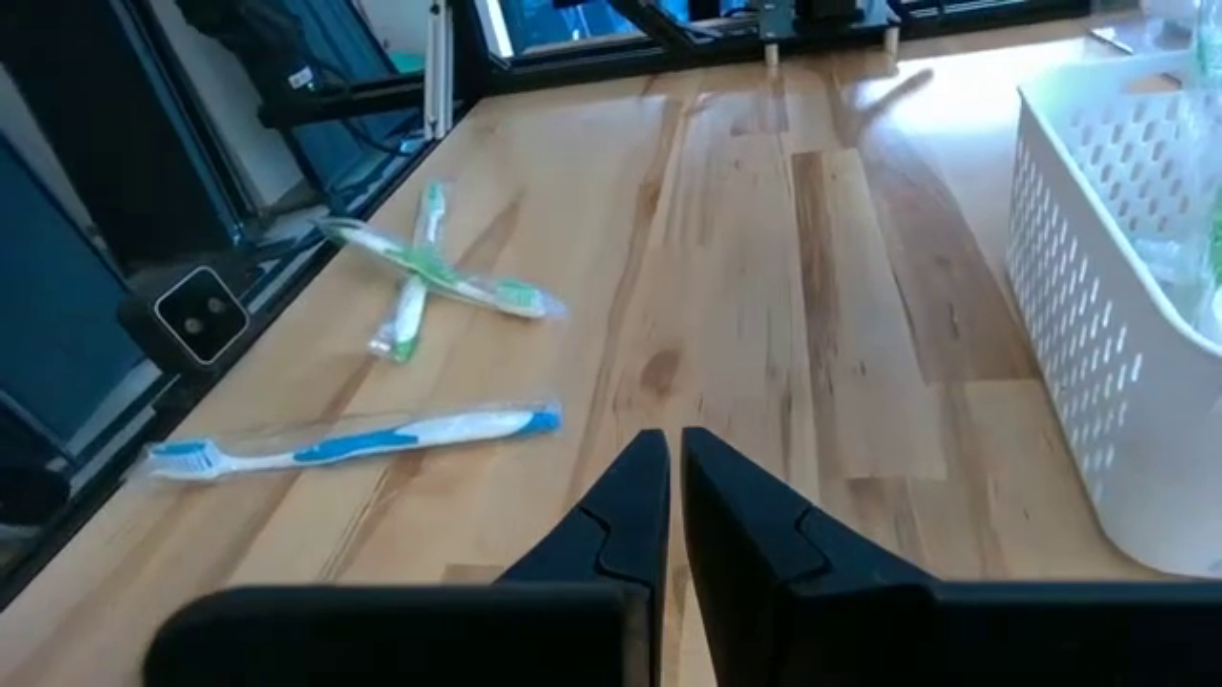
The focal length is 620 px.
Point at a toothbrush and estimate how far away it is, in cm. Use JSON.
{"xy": [188, 458], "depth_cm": 27.0}
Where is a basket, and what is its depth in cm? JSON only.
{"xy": [1165, 499], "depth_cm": 15.8}
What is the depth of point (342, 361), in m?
0.33
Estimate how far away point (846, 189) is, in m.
0.38
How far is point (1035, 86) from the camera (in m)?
0.25
